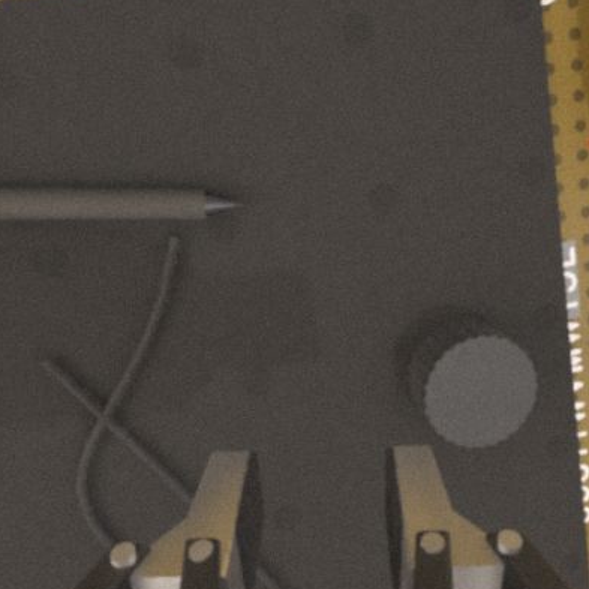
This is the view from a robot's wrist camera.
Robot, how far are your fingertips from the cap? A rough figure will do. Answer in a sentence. The cap lies roughly 0.07 m from the fingertips.
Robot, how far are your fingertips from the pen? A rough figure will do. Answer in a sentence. The pen lies roughly 0.11 m from the fingertips.
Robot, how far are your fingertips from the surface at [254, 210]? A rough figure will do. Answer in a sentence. The surface at [254, 210] lies roughly 0.09 m from the fingertips.
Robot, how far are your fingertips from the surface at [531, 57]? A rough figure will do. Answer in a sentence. The surface at [531, 57] lies roughly 0.15 m from the fingertips.
